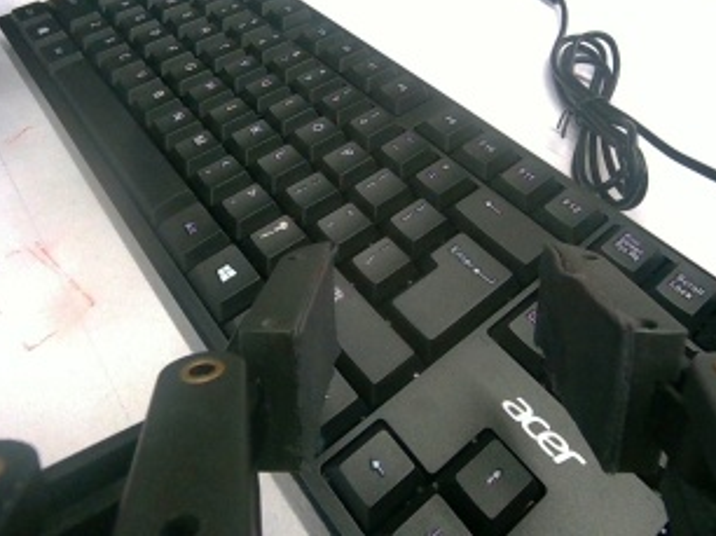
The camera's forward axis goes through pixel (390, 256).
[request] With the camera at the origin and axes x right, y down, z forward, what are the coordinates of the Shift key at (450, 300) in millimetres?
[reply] [17, 13, 142]
